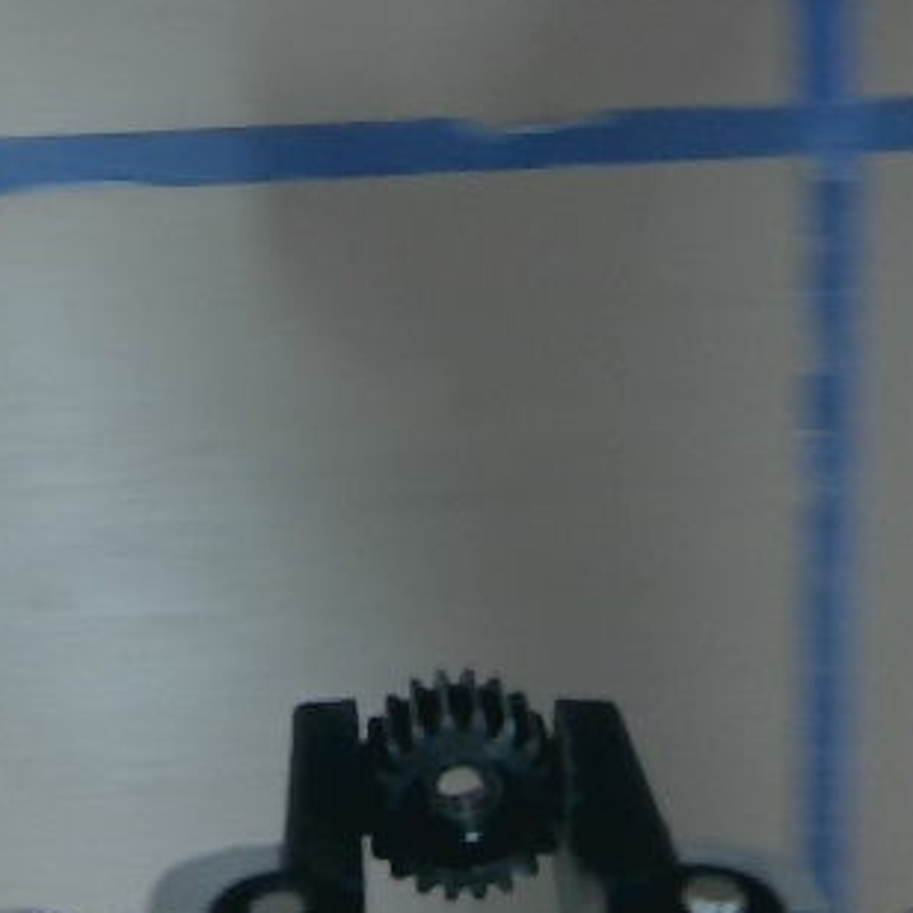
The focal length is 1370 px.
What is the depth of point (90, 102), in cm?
23.2
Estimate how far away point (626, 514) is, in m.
0.259
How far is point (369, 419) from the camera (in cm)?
25.2
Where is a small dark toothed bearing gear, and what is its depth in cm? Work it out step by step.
Location: (455, 748)
Edge pixels: (455, 684), (468, 891)
Span in pixels = √((468 − 455)² + (891 − 684)²) = 207 px
Real span ≈ 2.2 cm
Distance from the camera = focal length × real span ÷ span in pixels = 1370 × 2.2 ÷ 207 = 14.6 cm
